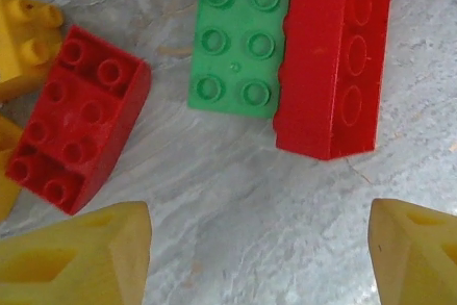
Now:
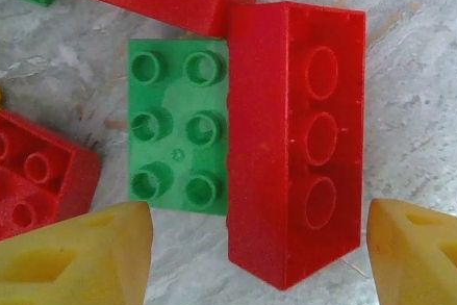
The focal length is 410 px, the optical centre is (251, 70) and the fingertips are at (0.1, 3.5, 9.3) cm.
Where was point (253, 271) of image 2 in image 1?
[299, 150]
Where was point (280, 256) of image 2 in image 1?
[325, 136]
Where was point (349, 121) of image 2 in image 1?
[374, 50]
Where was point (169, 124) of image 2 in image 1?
[231, 41]
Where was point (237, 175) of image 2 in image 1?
[292, 77]
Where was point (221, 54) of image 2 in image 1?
out of view
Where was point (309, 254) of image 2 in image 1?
[342, 142]
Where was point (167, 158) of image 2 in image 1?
[226, 69]
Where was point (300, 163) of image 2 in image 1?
[342, 69]
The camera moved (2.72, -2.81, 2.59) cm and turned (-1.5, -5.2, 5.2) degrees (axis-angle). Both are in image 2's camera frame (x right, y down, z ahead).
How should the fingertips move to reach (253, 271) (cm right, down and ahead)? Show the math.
In image 1: (299, 150)
Lens distortion: small
Without the rotation = (299, 150) rotated by (1.5, 5.2, -5.2) degrees = (344, 134)
Shift in y = 134 - 271 = -137 px
Pixels from centre = 134 - 70 = 64 px
Depth = (focal length * move down - pixels from centre * move ahead) / shift = (410 * (-2.81) - 64 * 2.59) / (-137) = (-1152.1 - 165.76) / (-137) = -1317.86 / (-137) = 9.6 cm
Right of the camera = (x - centre x) * depth / focal length = (253 - 251) * 9.6 / 410 = 0.0 cm
Down from the camera = (y - centre y) * depth / focal length = (271 - 70) * 9.6 / 410 = 4.7 cm
Offset = (right, down, depth) - fingertips = (0.0, 4.7, 9.6) - (0.1, 3.5, 9.3) = (-0.1, 1.2, 0.3) cm
Between the fingers? maybe
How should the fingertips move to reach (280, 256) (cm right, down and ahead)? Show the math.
In image 1: (325, 136)
Lens distortion: small
Without the rotation = (325, 136) rotated by (1.5, 5.2, -5.2) degrees = (369, 118)
Shift in y = 118 - 256 = -138 px
Pixels from centre = 118 - 70 = 48 px
Depth = (focal length * move down - pixels from centre * move ahead) / shift = (410 * (-2.81) - 48 * 2.59) / (-138) = (-1152.1 - 124.32) / (-138) = -1276.42 / (-138) = 9.2 cm
Right of the camera = (x - centre x) * depth / focal length = (280 - 251) * 9.2 / 410 = 0.7 cm
Down from the camera = (y - centre y) * depth / focal length = (256 - 70) * 9.2 / 410 = 4.2 cm
Offset = (right, down, depth) - fingertips = (0.7, 4.2, 9.2) - (0.1, 3.5, 9.3) = (0.6, 0.7, -0.1) cm
Between the fingers? yes
